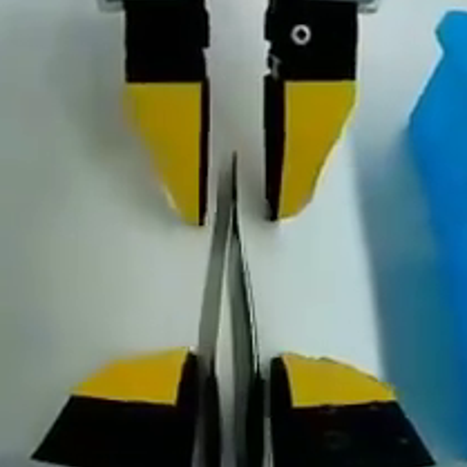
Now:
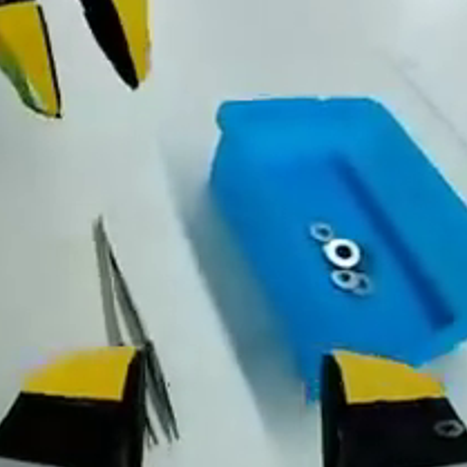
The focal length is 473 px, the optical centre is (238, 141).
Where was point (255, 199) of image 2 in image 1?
out of view
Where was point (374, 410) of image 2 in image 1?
on the gripper
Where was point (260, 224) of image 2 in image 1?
out of view
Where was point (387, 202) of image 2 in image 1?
out of view
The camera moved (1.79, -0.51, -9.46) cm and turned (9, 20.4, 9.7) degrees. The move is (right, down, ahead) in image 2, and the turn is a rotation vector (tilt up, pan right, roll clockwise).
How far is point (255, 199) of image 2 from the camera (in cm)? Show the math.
Match in image 1: out of view, so can't triangulate
Estimated depth ≈ 23.1 cm
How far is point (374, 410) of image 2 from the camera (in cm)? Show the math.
Match in image 1: it moves with the camera, so can't triangulate
Estimated depth ≈ 7.8 cm
